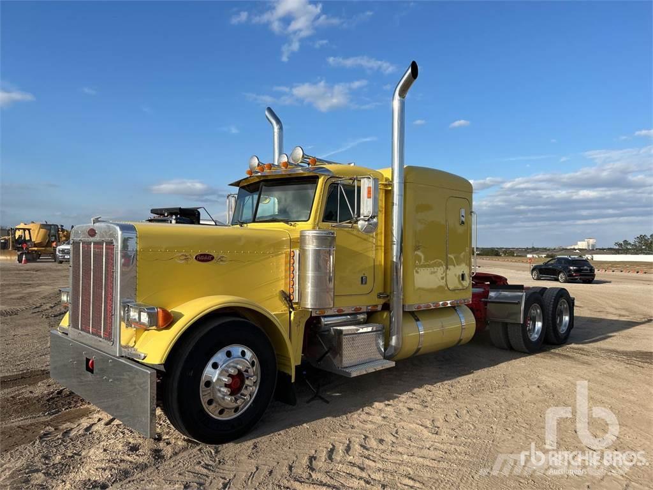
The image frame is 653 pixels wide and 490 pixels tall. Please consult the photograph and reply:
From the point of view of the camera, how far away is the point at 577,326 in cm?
1082

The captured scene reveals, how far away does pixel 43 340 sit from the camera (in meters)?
7.94

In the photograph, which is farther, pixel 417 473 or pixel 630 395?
pixel 630 395

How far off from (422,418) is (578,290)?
691 inches

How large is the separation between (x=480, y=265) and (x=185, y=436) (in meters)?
42.4

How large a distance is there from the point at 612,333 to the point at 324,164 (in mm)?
8026

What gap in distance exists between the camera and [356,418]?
475 centimetres

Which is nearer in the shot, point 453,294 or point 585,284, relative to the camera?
point 453,294

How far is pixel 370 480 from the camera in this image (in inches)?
137

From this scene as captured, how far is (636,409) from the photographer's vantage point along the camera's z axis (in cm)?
515

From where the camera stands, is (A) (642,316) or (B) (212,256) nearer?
(B) (212,256)

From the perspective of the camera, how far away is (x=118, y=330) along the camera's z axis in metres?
3.98

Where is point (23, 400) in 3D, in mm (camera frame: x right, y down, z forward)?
(-3303, 1698, 5027)

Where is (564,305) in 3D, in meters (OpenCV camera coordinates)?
(4.71, 1.21, 9.13)

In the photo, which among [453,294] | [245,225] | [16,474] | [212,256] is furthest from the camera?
[453,294]

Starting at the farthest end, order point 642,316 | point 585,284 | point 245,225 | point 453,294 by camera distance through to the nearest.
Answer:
point 585,284, point 642,316, point 453,294, point 245,225

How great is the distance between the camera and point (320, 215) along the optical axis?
514 cm

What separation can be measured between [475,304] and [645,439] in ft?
12.4

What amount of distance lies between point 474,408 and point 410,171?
2994 mm

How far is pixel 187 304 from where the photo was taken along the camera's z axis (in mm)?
4059

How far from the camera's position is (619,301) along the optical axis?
15.7 meters

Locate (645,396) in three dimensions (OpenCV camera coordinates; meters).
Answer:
(3.88, 1.84, 5.62)

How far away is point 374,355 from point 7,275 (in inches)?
827
